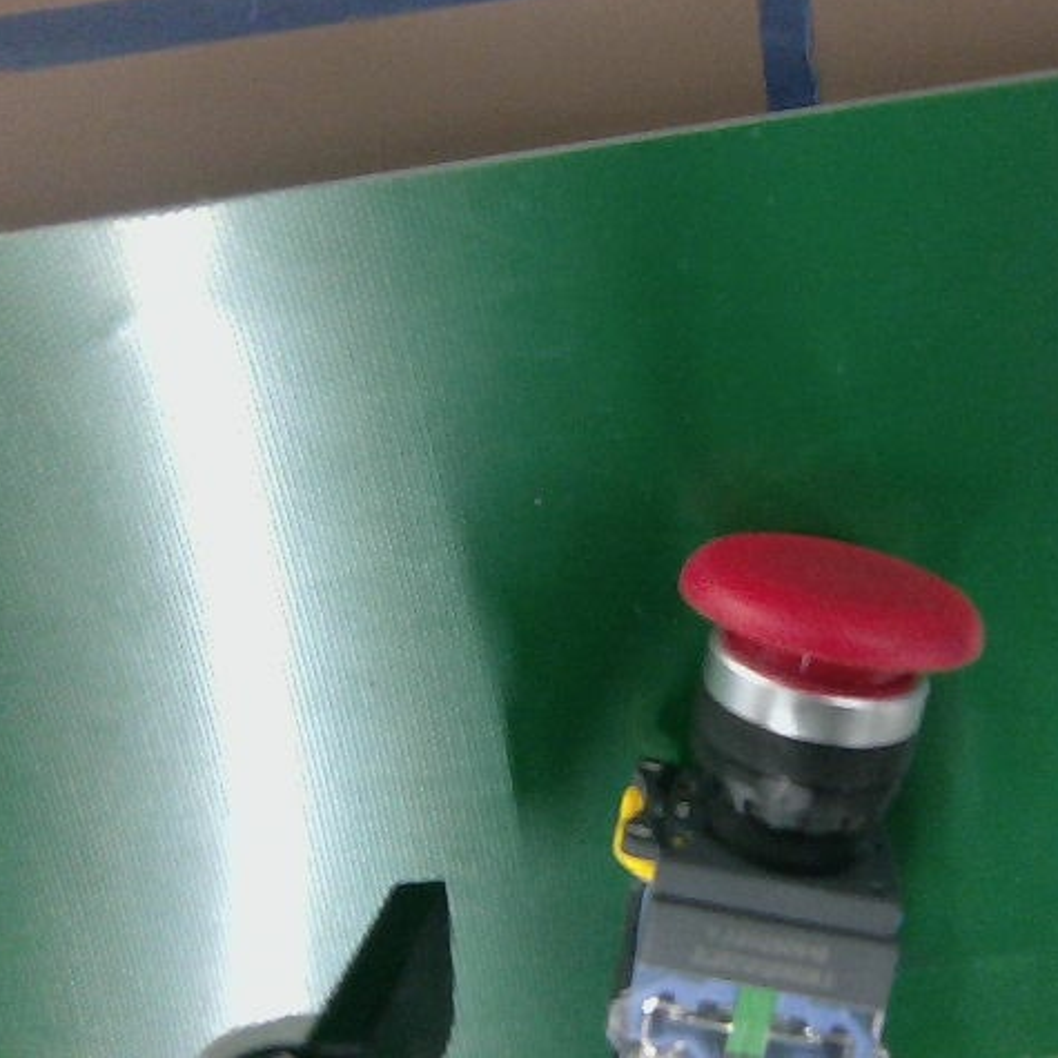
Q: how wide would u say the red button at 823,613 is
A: 0.8 in
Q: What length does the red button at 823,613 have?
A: 1.6 in
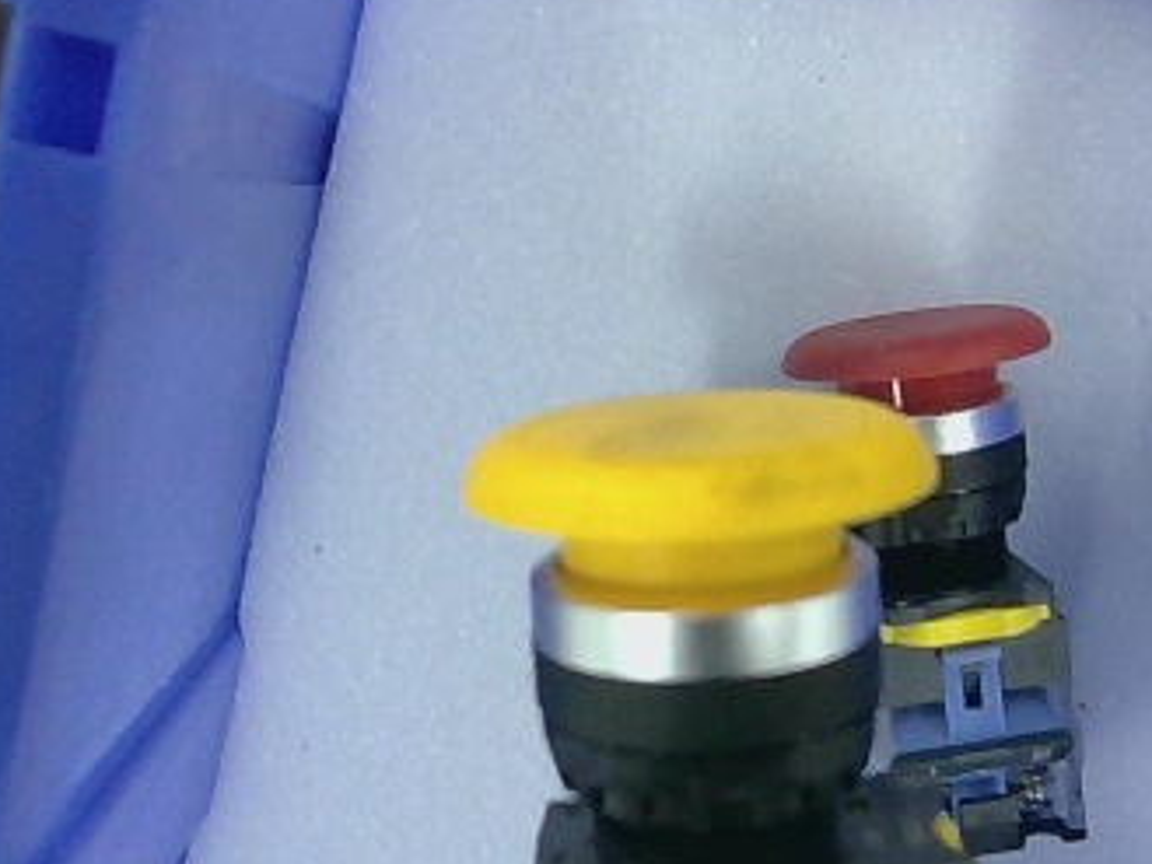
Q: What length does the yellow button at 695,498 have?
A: 1.6 in
